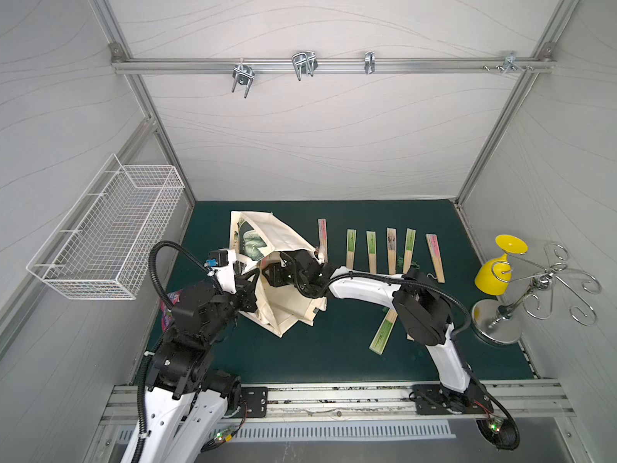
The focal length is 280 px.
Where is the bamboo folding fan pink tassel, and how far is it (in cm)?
(390, 233), 112.4 cm
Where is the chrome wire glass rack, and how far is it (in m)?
(504, 326), 0.880 m
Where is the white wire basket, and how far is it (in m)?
(141, 202), 0.793 m
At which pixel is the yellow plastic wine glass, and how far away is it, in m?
(493, 275), 0.687 m
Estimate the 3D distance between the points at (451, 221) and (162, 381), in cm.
114.5
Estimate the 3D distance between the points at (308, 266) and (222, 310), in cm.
23.5
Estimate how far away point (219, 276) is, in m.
0.57
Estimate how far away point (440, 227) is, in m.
1.15
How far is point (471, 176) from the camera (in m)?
1.16
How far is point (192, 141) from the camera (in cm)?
103.6
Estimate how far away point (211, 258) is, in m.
0.56
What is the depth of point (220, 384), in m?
0.65
